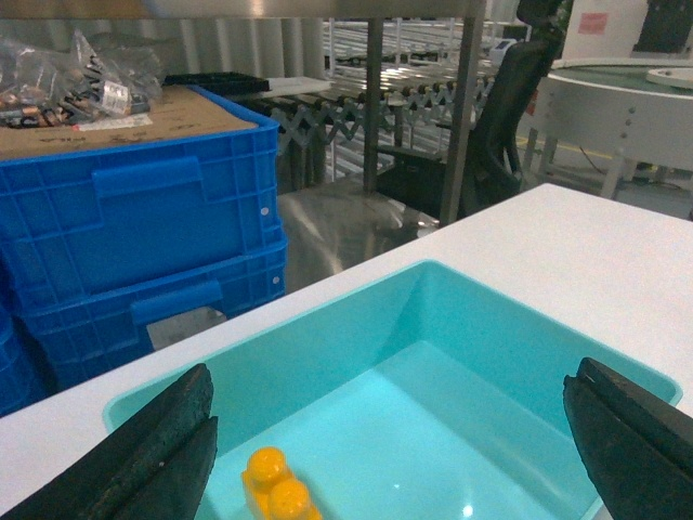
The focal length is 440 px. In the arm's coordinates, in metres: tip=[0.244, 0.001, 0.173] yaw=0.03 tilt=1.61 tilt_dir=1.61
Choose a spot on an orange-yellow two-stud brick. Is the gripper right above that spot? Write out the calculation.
Orange-yellow two-stud brick: at (277, 494)
Spot straight below the gripper: below the picture
Offset right in the picture ≈ -0.058 m
Offset up in the picture ≈ 0.097 m
Picture right, in the arm's axes = (cos(yaw), sin(yaw)) = (cos(0.03), sin(0.03)) = (1.000, 0.030)
Picture up, in the arm's axes = (-sin(yaw), cos(yaw)) = (-0.030, 1.000)
Move = offset right · picture right + offset up · picture up = -0.058 · (1.000, 0.030) + 0.097 · (-0.030, 1.000) = (-0.061, 0.095) m
New position = tip + move = (0.244, 0.001) + (-0.061, 0.095) = (0.183, 0.096) m
Length of the move = √((-0.061)² + 0.095²) = 0.113 m
Lined up (within 0.02 m)? 0.113 ≥ 0.02, so no
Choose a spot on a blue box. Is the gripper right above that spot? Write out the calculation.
Blue box: at (325, 337)
Spot straight below the gripper: below the picture
Offset right in the picture ≈ -0.036 m
Offset up in the picture ≈ 0.239 m
Picture right, in the arm's axes = (cos(yaw), sin(yaw)) = (cos(0.03), sin(0.03)) = (1.000, 0.030)
Picture up, in the arm's axes = (-sin(yaw), cos(yaw)) = (-0.030, 1.000)
Move = offset right · picture right + offset up · picture up = -0.036 · (1.000, 0.030) + 0.239 · (-0.030, 1.000) = (-0.043, 0.238) m
New position = tip + move = (0.244, 0.001) + (-0.043, 0.238) = (0.201, 0.239) m
Length of the move = √((-0.043)² + 0.238²) = 0.242 m
Lined up (within 0.02 m)? 0.242 ≥ 0.02, so no
